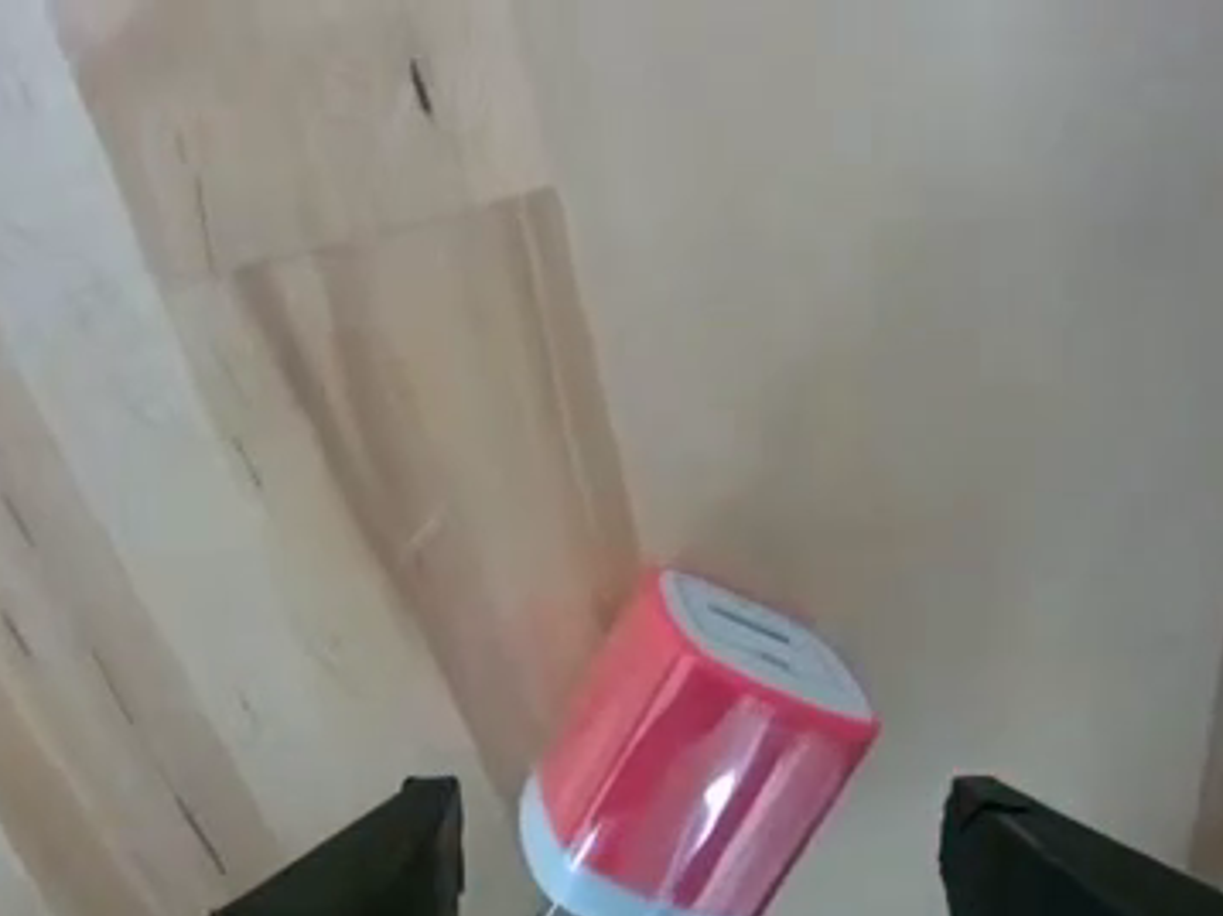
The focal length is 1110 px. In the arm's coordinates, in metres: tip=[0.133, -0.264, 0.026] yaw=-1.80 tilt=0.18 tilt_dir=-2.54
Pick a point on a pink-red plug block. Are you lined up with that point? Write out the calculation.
Pink-red plug block: at (698, 760)
Going straight down, the gripper lands at: (686, 752)
Gap right in the picture ≈ 0.001 m
Gap up in the picture ≈ -0.001 m
Picture right, in the arm's axes = (cos(yaw), sin(yaw)) = (cos(-1.80), sin(-1.80)) = (-0.227, -0.974)
Picture up, in the arm's axes = (-sin(yaw), cos(yaw)) = (0.974, -0.227)
Move = gap right × picture right + gap up × picture up = 0.001 × (-0.227, -0.974) + (-0.001) × (0.974, -0.227) = (-0.001, -0.001) m
Goal = tip + move = (0.133, -0.264) + (-0.001, -0.001) = (0.132, -0.265) m
Length of the move = √((-0.001)² + (-0.001)²) = 0.001 m
Lined up (within 0.02 m)? 0.001 < 0.02, so yes
